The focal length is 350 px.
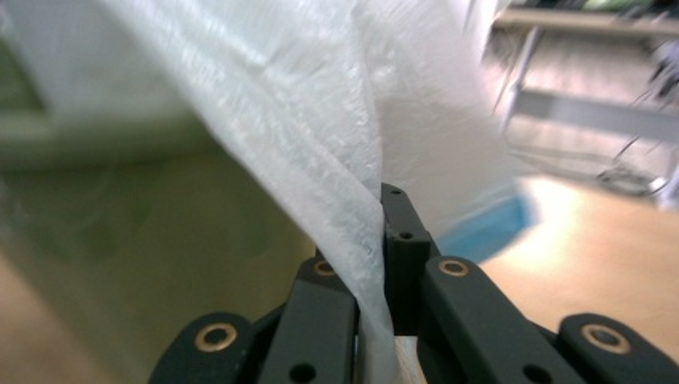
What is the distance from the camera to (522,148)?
79.17 inches

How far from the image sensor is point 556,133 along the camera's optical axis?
220.1 centimetres

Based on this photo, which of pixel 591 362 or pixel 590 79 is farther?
pixel 590 79

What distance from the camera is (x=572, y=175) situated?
69.22 inches

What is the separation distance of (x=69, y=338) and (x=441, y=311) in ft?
0.992

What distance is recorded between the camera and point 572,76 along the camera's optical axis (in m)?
3.300

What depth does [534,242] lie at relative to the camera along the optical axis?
0.360m

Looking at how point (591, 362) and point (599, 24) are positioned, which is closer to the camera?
point (591, 362)

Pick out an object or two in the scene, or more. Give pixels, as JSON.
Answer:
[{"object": "blue strip", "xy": [479, 229]}, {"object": "bag", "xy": [305, 120]}]

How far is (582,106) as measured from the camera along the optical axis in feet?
5.203

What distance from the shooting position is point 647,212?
41.4 centimetres

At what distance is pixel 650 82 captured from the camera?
3.146m

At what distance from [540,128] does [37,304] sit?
2.573 m

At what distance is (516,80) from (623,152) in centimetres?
89.9

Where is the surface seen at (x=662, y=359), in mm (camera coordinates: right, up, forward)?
(48, -25, 52)

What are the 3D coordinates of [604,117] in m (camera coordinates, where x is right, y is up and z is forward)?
(1.203, 0.335, 1.562)

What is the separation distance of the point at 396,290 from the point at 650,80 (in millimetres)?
4354
